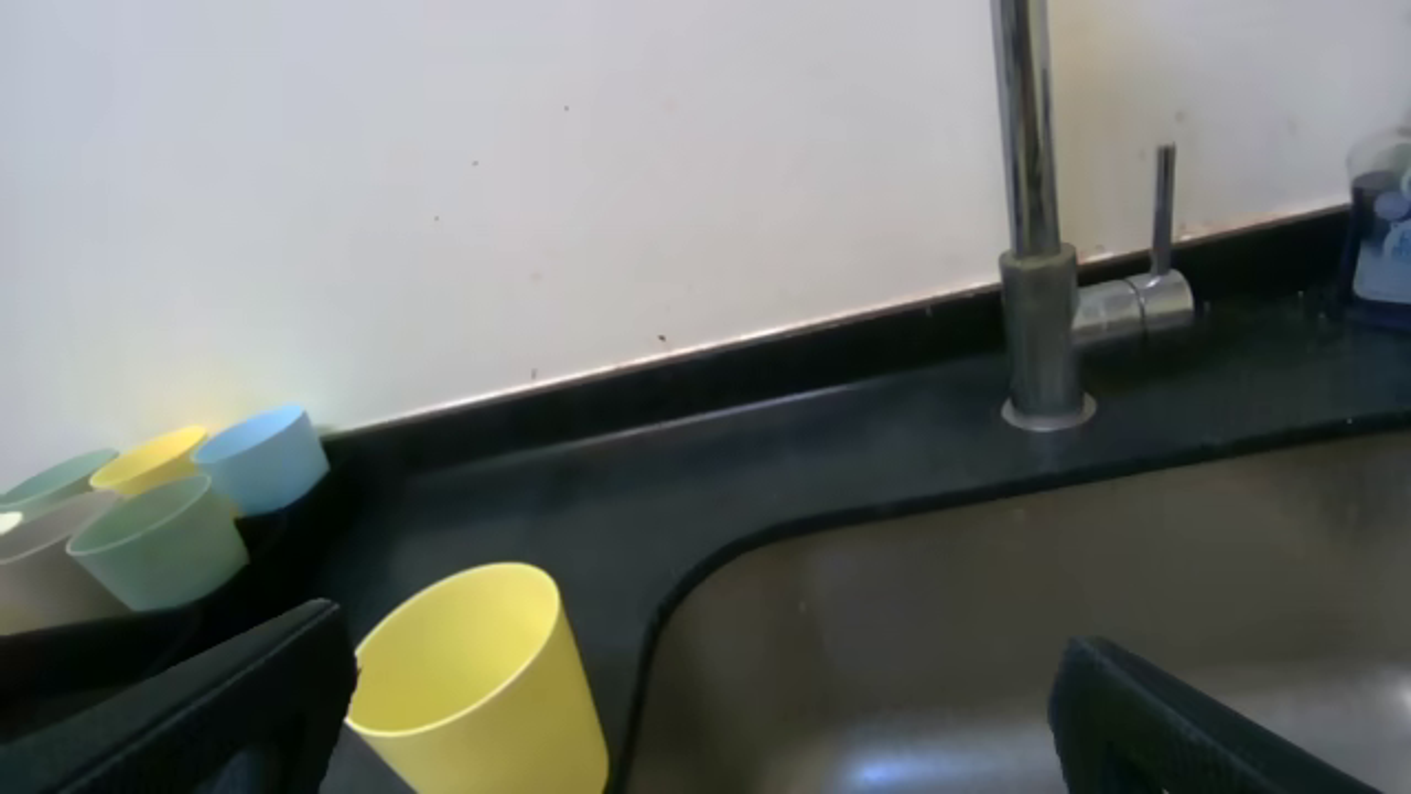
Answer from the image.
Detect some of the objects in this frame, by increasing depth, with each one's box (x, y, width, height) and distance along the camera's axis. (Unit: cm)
yellow cup: [346, 562, 262, 232], 27.8 cm
metal faucet: [992, 0, 201, 432], 37.8 cm
green cup: [66, 476, 183, 135], 40.8 cm
stainless steel sink: [626, 434, 785, 360], 41.3 cm
beige cup: [0, 492, 126, 141], 43.2 cm
blue cup: [192, 406, 136, 110], 48.1 cm
yellow cup: [90, 426, 117, 70], 51.4 cm
green cup: [0, 450, 117, 68], 52.6 cm

